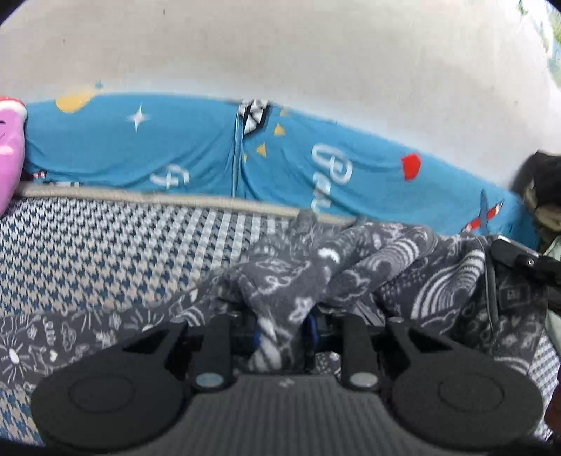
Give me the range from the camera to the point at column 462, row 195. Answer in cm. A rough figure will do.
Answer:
52
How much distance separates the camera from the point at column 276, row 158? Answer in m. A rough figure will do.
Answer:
0.43
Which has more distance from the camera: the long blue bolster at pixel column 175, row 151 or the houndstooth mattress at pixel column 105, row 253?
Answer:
long blue bolster
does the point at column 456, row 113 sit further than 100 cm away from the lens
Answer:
No
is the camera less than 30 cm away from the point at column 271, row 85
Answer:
No
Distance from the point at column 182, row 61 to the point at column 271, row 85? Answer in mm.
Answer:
184
